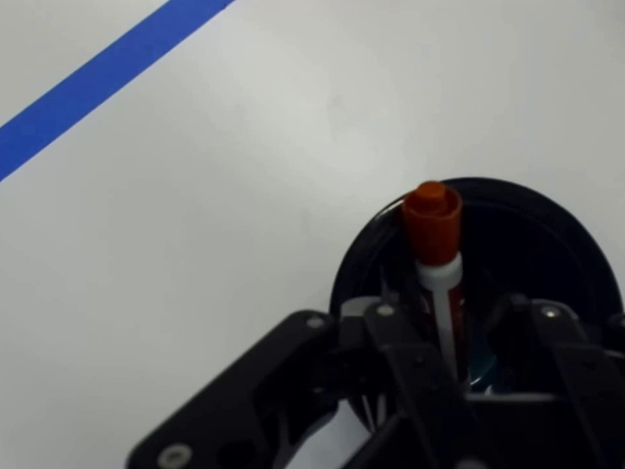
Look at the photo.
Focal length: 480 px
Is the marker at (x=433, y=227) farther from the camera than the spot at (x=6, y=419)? no
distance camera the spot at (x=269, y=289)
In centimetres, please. Approximately 24.8 centimetres.
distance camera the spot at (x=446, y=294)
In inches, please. Around 6.5 inches.
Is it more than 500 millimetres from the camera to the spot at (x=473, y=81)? no
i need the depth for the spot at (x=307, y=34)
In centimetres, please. 27.4 centimetres or so.
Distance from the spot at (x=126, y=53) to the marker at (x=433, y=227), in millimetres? 210 millimetres or so.
